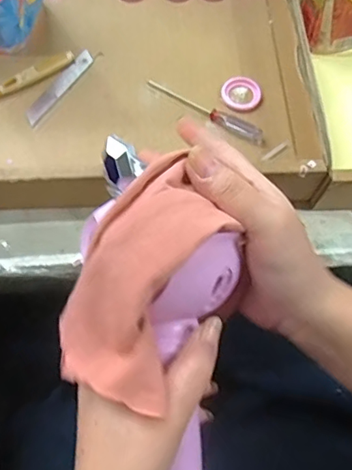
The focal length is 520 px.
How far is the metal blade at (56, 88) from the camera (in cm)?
51.1
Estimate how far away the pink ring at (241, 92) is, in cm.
49.7
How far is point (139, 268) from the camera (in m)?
0.261
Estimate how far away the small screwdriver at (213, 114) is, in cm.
48.9
